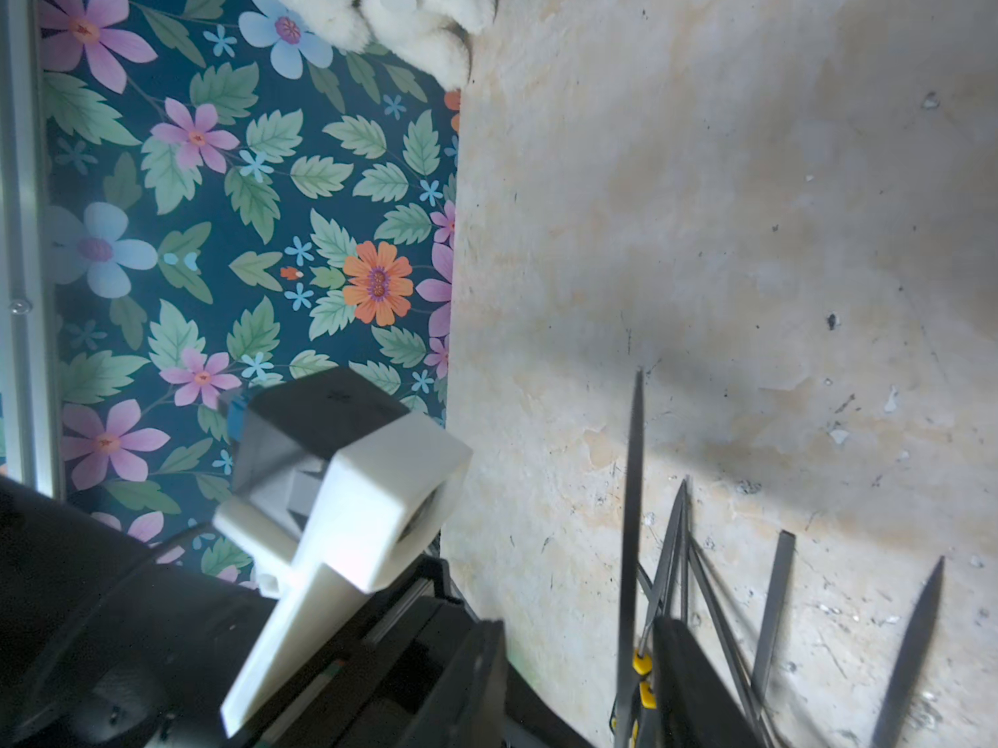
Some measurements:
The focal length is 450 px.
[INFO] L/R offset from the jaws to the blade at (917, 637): Right by 13.4 cm.
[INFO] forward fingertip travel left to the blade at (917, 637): 5.3 cm.
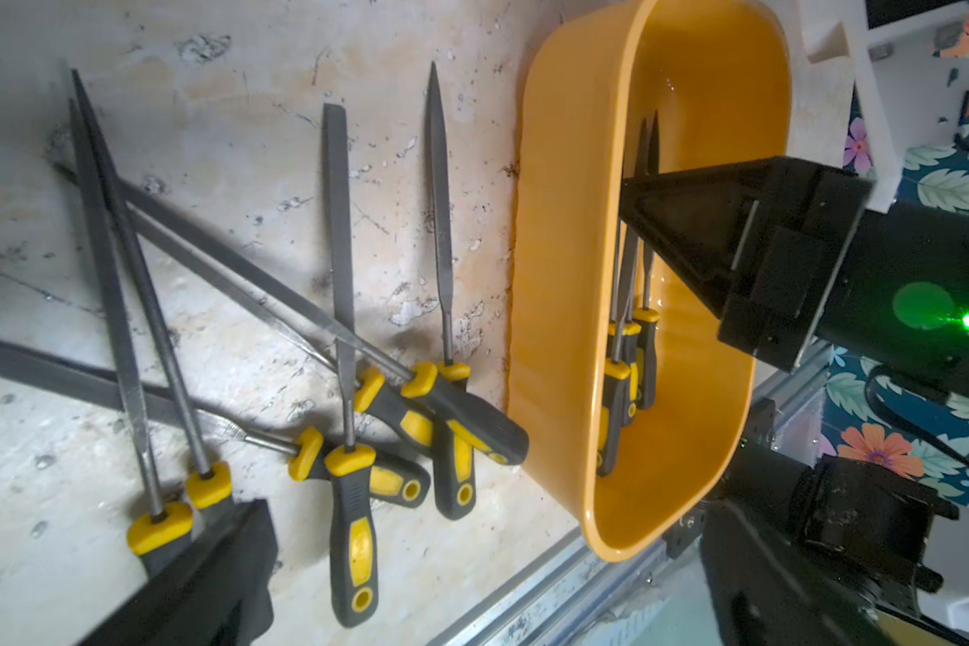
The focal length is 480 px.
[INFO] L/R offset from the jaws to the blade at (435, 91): Left by 2.5 cm.
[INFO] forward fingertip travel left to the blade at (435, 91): 14.1 cm.
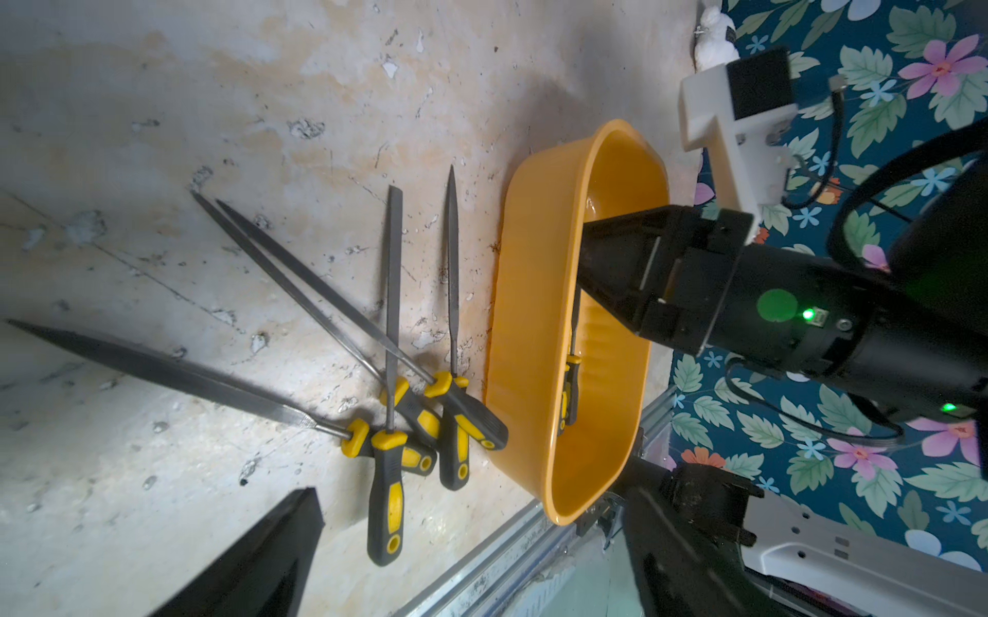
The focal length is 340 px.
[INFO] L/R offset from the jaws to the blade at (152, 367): Left by 11.1 cm.
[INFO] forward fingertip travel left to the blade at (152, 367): 3.4 cm.
